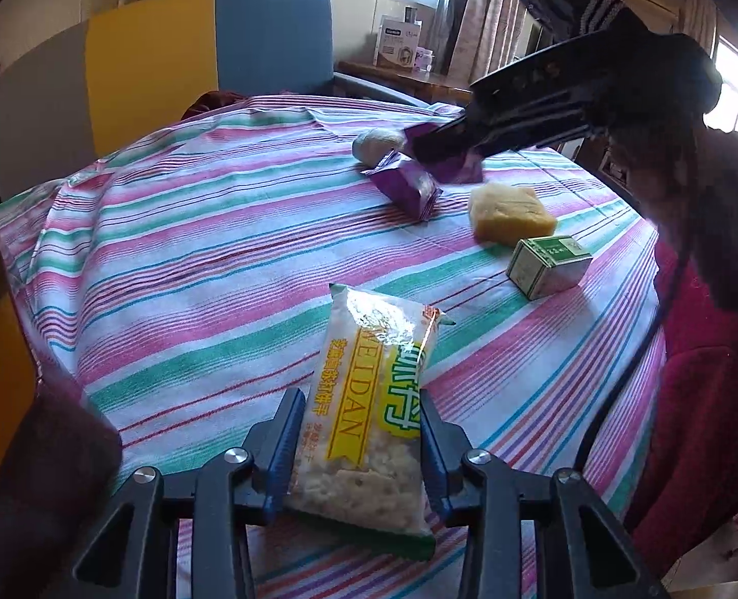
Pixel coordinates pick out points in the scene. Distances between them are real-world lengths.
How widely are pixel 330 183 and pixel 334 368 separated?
0.203m

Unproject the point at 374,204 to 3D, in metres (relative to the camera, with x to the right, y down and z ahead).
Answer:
(0.005, -0.078, 0.249)

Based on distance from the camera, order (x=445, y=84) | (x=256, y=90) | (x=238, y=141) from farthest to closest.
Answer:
(x=445, y=84) → (x=256, y=90) → (x=238, y=141)

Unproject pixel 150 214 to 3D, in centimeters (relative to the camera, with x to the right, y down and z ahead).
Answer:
(-17.2, -6.9, 19.8)

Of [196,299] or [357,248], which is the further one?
[357,248]

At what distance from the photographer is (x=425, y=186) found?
241 mm

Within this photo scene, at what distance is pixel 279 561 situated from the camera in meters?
0.076

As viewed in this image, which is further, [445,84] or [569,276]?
[445,84]

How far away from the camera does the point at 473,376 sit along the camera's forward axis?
5.75 inches

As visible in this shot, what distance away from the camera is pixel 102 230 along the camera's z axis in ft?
0.567

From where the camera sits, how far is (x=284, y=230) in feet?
0.674

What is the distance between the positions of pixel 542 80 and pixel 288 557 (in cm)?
20.9

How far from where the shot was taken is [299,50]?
0.703m

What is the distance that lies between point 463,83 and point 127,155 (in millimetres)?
1537

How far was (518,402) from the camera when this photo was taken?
0.138 metres

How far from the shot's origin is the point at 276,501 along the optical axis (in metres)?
0.066

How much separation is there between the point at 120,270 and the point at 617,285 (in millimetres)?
408

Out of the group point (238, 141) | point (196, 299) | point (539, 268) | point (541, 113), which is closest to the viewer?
point (541, 113)

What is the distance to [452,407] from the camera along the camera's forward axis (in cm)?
13.3

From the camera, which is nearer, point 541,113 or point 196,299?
point 541,113

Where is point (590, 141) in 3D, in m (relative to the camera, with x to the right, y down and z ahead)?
(1.782, -1.281, 1.815)

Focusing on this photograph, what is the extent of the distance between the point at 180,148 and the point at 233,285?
0.232 metres

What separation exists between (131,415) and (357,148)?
28.8 cm
